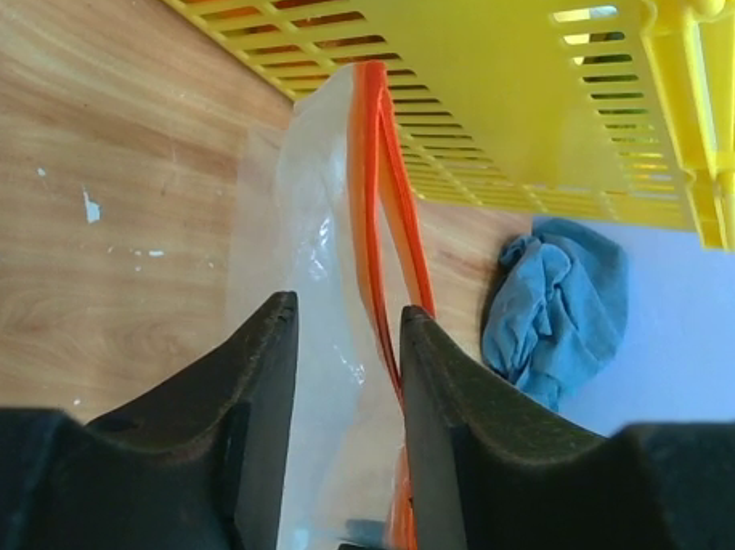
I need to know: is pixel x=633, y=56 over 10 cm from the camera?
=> yes
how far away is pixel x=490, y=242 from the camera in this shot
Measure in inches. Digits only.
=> 27.4
